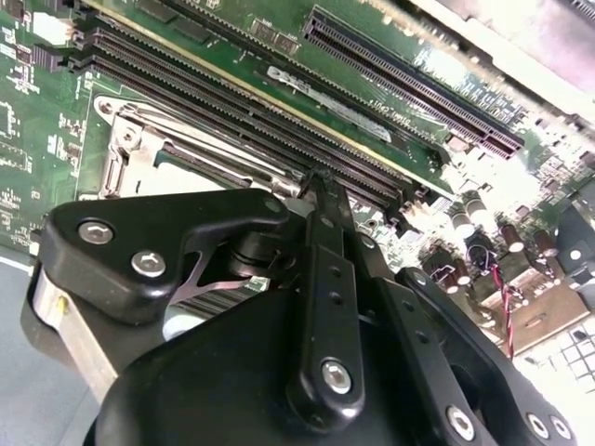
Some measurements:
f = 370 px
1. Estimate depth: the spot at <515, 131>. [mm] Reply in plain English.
The camera is separated from the spot at <515, 131> by 140mm.
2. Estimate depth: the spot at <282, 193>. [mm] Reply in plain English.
The camera is separated from the spot at <282, 193> by 162mm.
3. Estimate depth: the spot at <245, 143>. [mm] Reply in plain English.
The camera is separated from the spot at <245, 143> by 151mm.
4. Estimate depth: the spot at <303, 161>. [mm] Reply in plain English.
The camera is separated from the spot at <303, 161> by 152mm.
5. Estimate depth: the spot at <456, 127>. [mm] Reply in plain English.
The camera is separated from the spot at <456, 127> by 132mm.
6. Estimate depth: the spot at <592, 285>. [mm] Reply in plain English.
The camera is separated from the spot at <592, 285> by 151mm.
